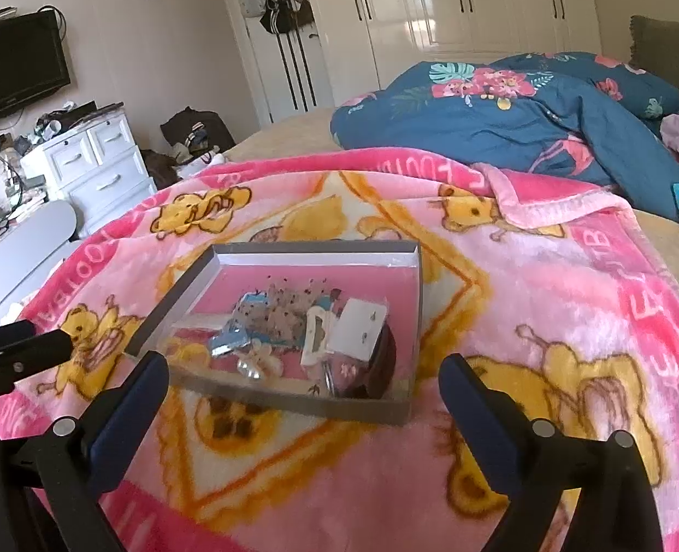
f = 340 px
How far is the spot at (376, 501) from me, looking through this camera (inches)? I'd estimate 8.1in.
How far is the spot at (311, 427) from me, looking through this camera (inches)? I'd estimate 10.6in.
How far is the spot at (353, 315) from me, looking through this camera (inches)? I'd estimate 12.6in.
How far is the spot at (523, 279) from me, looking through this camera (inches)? I'd estimate 14.4in.
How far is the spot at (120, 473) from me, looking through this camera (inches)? I'd estimate 2.5in.
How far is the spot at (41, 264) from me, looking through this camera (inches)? I'd estimate 36.2in.
